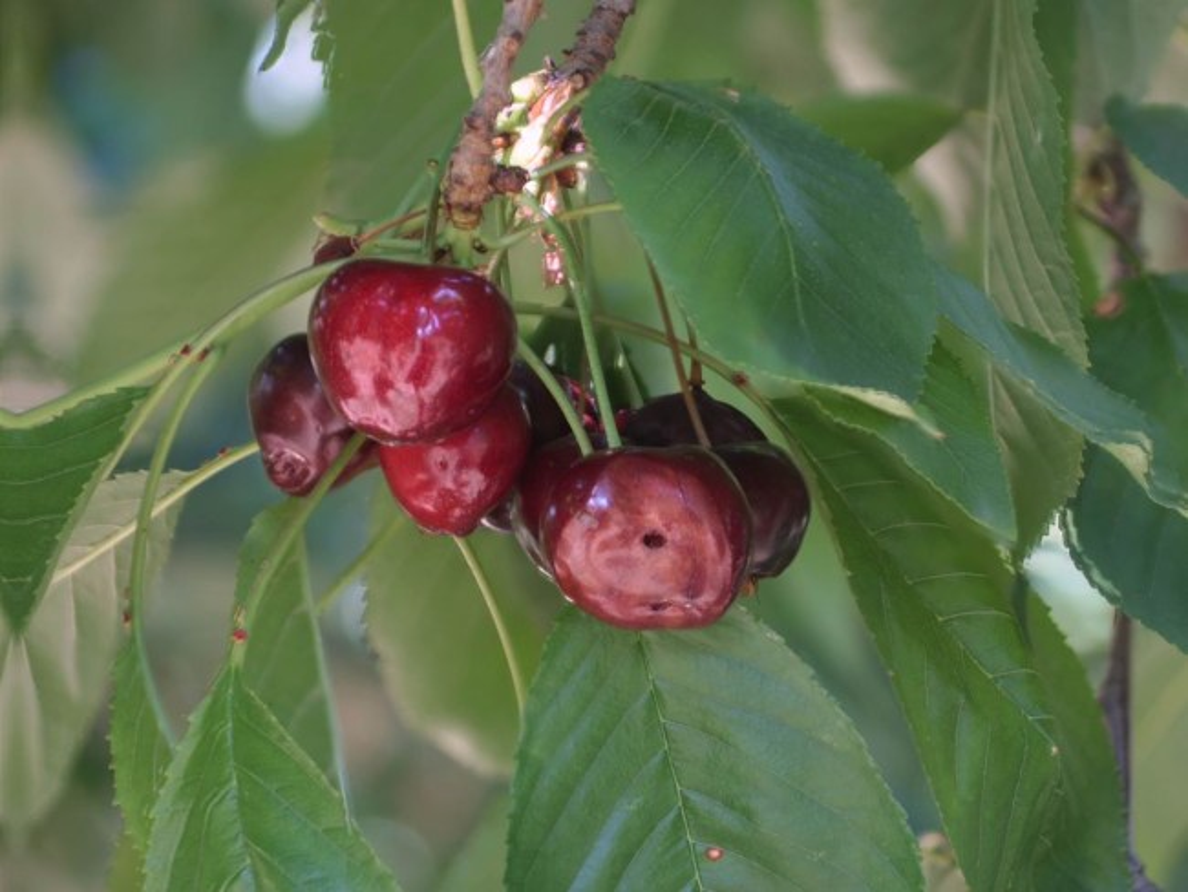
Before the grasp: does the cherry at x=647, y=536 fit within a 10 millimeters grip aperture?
no
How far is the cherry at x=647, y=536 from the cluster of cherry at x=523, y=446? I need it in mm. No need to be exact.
32 millimeters
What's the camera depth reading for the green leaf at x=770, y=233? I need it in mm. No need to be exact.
280 millimeters
